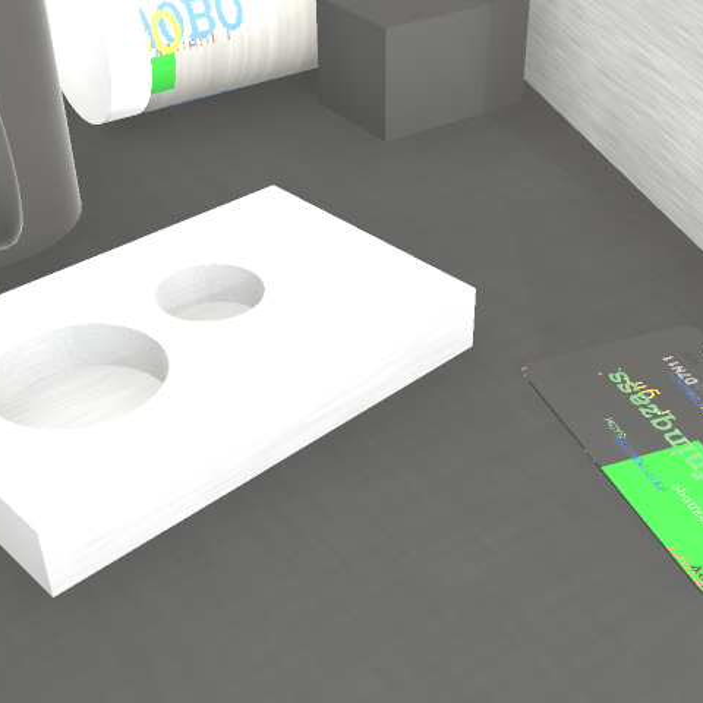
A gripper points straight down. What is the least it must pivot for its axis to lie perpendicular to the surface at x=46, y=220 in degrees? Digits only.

90

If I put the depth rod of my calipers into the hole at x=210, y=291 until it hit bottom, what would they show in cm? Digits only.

1.2

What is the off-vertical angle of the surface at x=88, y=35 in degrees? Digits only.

0

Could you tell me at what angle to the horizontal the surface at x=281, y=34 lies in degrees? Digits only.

85

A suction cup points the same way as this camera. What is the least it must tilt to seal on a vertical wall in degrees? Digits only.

35

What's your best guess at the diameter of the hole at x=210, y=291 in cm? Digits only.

2.7

